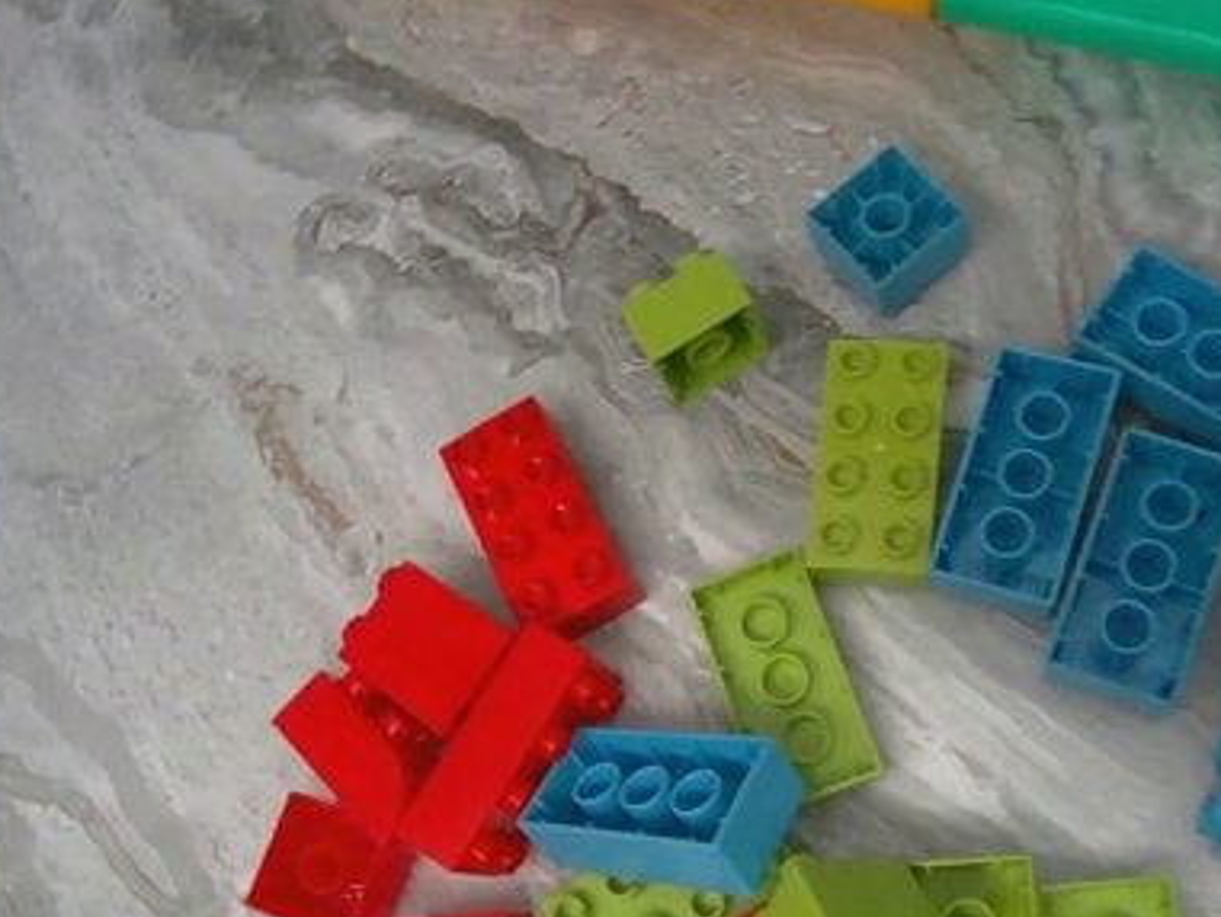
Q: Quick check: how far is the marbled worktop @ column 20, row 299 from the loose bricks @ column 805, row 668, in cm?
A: 30.3
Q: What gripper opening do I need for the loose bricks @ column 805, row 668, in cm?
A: 3.2
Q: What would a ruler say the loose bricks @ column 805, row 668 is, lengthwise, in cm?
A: 6.4
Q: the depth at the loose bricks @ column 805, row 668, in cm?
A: 32.0
